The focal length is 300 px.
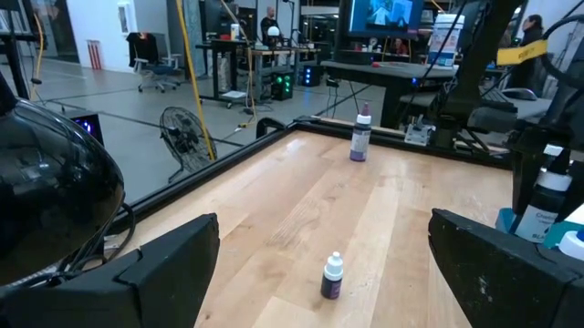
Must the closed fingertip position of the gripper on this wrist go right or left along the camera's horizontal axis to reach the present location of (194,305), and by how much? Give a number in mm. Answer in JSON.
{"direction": "left", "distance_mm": 39}

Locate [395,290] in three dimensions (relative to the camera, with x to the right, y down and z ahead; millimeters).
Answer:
(100, 122, 291)

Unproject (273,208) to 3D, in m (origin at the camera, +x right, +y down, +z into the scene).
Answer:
(-0.031, 0.059, 0.431)

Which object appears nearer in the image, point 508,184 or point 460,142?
point 508,184

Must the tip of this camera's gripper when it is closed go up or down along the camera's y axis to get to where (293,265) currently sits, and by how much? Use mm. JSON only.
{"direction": "down", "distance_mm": 88}

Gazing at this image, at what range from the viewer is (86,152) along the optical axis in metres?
0.203

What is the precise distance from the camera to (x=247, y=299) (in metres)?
0.272

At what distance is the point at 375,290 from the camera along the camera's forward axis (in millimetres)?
290

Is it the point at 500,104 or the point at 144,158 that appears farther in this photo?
the point at 144,158

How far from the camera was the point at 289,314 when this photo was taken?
25.9 cm

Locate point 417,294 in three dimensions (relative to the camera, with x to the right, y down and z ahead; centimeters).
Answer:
(12.0, 12.5, 28.7)

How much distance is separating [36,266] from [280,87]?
13.399 ft

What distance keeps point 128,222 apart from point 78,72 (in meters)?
6.112

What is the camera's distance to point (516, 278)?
68mm

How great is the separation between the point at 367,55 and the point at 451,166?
733 mm

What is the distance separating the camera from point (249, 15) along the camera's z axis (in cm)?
374.4

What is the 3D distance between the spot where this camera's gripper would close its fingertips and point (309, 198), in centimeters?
36.0

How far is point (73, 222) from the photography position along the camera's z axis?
0.186 m

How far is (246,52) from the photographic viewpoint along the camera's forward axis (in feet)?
12.280

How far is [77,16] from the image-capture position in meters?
4.591

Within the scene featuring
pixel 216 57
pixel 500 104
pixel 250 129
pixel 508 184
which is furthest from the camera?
pixel 216 57

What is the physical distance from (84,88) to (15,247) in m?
4.974

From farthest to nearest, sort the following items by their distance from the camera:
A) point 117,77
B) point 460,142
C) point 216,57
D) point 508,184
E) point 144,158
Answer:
point 117,77 > point 216,57 > point 144,158 > point 460,142 > point 508,184

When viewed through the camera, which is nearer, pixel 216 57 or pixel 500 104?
pixel 500 104

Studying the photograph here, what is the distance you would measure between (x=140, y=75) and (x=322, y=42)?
9.670 ft

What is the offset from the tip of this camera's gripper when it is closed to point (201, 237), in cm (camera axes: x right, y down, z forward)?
(-3.8, 0.2, -2.1)

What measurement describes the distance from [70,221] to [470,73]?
0.689 m
